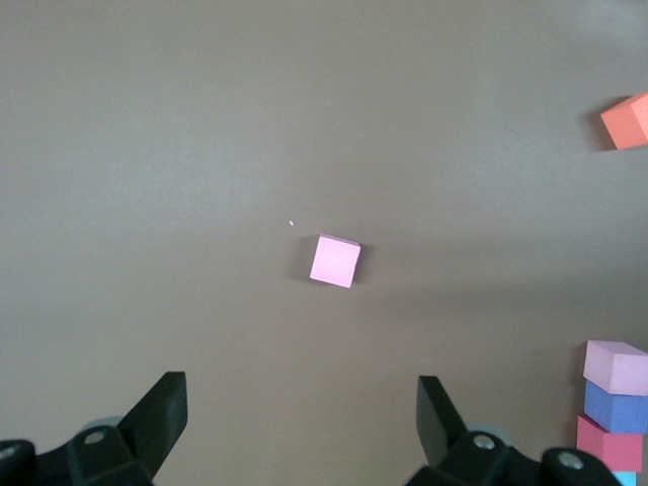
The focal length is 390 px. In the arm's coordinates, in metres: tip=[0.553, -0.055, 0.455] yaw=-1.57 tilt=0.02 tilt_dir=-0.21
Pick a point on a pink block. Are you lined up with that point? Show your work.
Pink block: at (335, 261)
Where the gripper would land: (319, 271)
Gap right in the image ≈ 0.023 m
Gap up in the image ≈ 0.014 m
Image right, in the arm's axes = (cos(yaw), sin(yaw)) = (cos(-1.57), sin(-1.57)) = (0.001, -1.000)
Image up, in the arm's axes = (-sin(yaw), cos(yaw)) = (1.000, 0.001)
Move = gap right × image right + gap up × image up = 0.023 × (0.001, -1.000) + 0.014 × (1.000, 0.001) = (0.014, -0.023) m
Goal = tip + move = (0.553, -0.055) + (0.014, -0.023) = (0.567, -0.078) m
Distance to move = √(0.014² + (-0.023)²) = 0.027 m
Lined up (within 0.02 m)? 0.027 ≥ 0.02, so no
